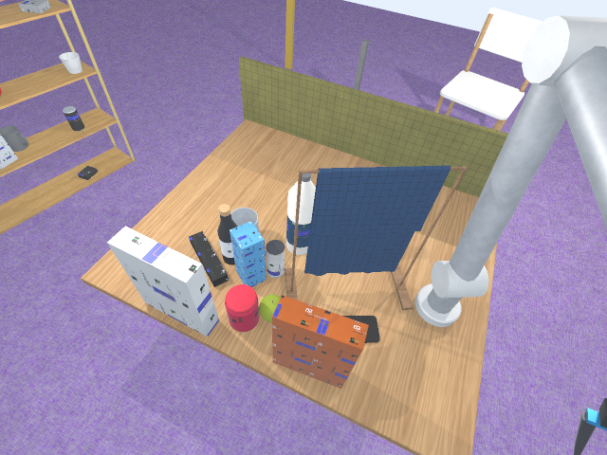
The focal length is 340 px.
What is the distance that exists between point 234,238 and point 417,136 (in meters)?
0.80

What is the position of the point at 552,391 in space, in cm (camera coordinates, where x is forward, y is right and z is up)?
(150.9, 109.2, -72.2)

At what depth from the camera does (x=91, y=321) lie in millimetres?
1579

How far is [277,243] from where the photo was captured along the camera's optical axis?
0.97 meters

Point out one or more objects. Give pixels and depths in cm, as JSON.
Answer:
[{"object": "bottle", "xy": [225, 233], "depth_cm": 96.2}, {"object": "box", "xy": [316, 341], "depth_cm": 70.0}, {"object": "can", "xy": [275, 258], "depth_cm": 96.7}]

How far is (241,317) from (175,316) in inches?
7.78

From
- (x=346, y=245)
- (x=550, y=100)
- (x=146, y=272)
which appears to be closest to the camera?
(x=550, y=100)

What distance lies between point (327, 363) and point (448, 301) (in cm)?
38.4

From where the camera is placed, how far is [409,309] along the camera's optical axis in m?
1.01

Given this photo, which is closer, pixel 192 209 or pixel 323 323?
pixel 323 323

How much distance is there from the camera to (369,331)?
95.8 centimetres

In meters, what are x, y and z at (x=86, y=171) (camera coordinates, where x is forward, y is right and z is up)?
(2.139, -1.347, 0.351)

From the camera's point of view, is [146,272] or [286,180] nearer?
[146,272]

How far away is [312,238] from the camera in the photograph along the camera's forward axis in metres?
0.85

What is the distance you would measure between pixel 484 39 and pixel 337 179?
2.21m

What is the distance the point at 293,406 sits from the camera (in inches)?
55.49

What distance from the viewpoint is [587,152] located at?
48.0 centimetres

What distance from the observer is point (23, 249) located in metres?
1.80
